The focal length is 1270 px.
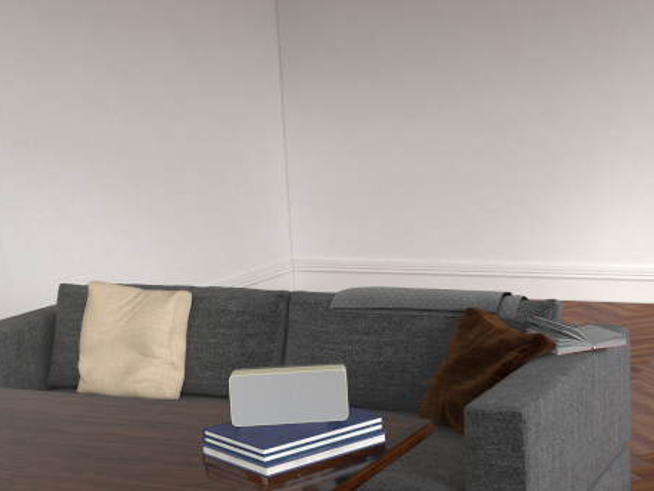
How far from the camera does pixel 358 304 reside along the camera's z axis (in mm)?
4829

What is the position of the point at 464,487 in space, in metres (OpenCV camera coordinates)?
(0.42, 0.74, 3.83)

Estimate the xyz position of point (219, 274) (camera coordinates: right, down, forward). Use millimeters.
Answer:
(-723, 197, 8741)

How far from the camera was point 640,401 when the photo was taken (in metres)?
5.97

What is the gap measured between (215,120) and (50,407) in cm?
529

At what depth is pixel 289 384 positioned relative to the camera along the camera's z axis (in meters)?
3.00

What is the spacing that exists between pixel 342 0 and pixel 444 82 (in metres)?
0.96

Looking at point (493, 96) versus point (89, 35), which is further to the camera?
point (493, 96)

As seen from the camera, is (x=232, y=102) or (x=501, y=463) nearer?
(x=501, y=463)

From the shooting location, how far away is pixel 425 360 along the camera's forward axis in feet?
15.3

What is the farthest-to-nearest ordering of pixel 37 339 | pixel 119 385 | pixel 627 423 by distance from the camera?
pixel 37 339, pixel 119 385, pixel 627 423

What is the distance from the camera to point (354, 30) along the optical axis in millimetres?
9121

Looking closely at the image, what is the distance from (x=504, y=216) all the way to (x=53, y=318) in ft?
13.3

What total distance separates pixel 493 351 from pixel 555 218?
4.47 metres

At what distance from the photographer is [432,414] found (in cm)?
441

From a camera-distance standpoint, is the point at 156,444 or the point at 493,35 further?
the point at 493,35

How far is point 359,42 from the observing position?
9110 millimetres

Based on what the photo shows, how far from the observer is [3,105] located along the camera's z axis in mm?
6880

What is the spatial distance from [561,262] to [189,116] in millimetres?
2686

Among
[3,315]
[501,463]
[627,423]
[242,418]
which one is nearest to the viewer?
[242,418]

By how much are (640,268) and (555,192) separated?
2.54 ft

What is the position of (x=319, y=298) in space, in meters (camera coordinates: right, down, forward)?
(-0.03, 0.21, 4.95)

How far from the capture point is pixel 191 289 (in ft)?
17.2
